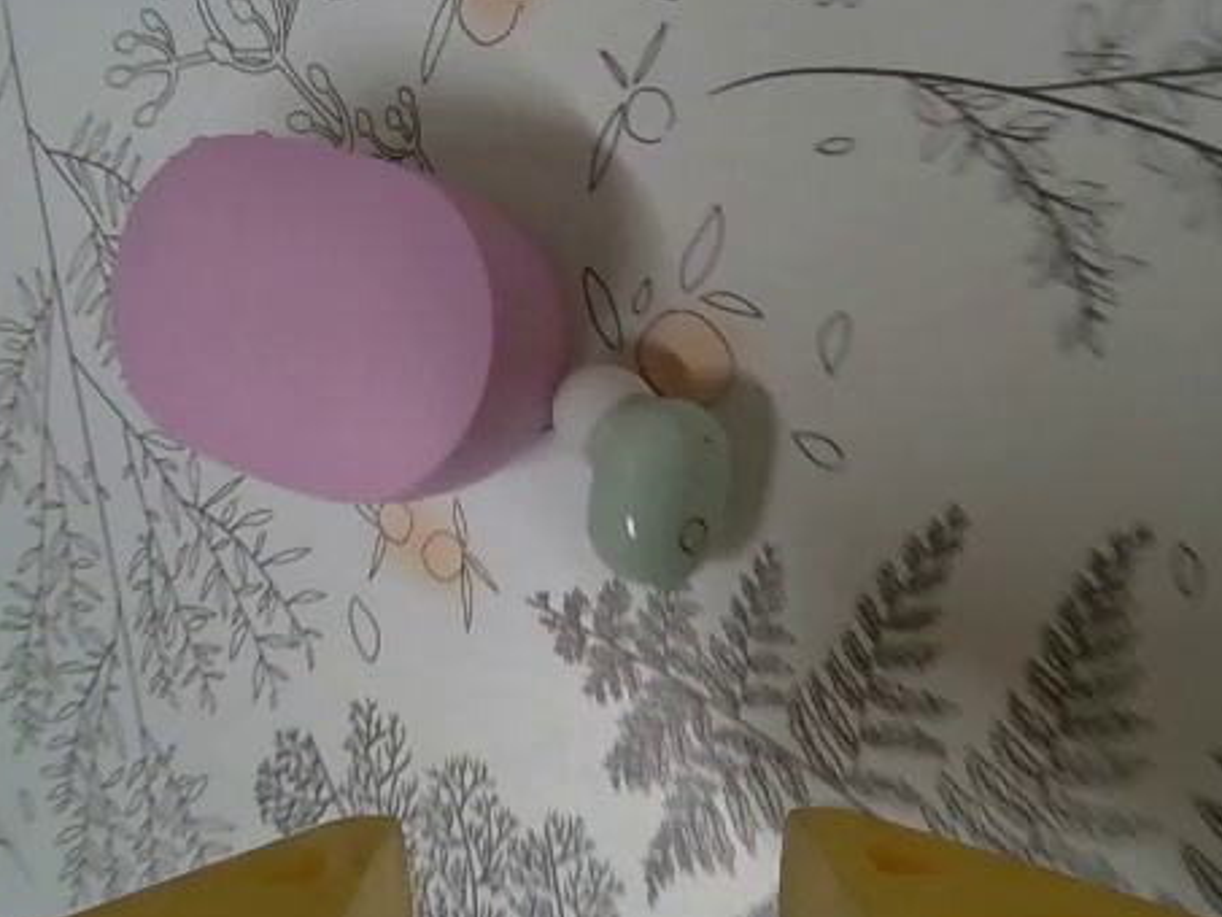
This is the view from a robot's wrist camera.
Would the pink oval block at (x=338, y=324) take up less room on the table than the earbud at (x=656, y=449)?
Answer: No.
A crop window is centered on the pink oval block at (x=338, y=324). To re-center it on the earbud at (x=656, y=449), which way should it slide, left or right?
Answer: Right.
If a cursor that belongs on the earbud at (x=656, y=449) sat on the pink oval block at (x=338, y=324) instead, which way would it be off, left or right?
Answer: Left.
